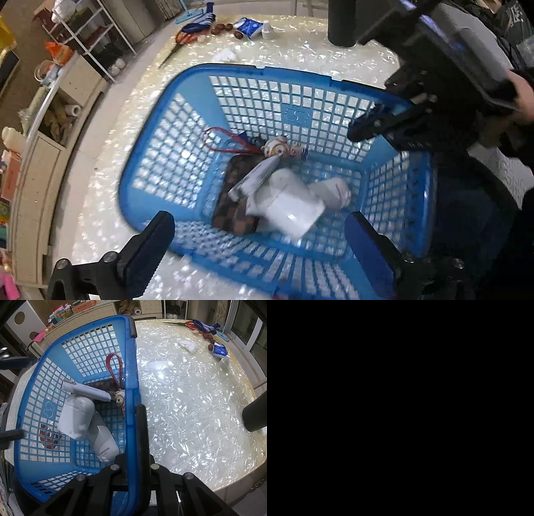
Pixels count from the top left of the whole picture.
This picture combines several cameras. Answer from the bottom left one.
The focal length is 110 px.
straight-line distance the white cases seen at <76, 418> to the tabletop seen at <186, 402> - 195 millimeters.
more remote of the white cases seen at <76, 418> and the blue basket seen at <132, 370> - The white cases.
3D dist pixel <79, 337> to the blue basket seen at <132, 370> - 169 millimeters.
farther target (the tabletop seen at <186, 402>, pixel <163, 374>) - Pixel <163, 374>.
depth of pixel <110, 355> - 192 millimeters.
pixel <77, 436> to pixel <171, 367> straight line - 238 millimeters.
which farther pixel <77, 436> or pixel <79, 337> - Pixel <79, 337>.
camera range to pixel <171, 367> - 238 millimeters.
